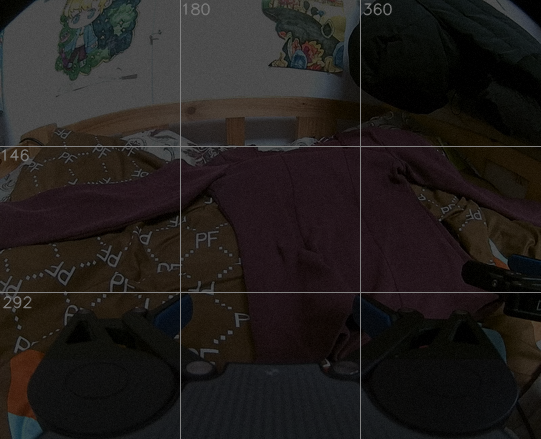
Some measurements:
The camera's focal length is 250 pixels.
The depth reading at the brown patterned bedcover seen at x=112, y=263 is 27.0 cm.
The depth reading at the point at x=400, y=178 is 41.5 cm.
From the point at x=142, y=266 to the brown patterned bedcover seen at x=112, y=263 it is 4.3 cm.
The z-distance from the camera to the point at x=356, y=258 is 31.1 cm.
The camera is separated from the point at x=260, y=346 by 21.8 cm.
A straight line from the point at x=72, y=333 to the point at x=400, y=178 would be 48.8 cm long.
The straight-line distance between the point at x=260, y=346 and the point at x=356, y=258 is 16.9 cm.
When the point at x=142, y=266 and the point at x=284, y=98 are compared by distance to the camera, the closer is the point at x=142, y=266.
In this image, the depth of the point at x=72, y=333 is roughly 6.4 cm.
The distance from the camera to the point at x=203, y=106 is 51.8 cm.
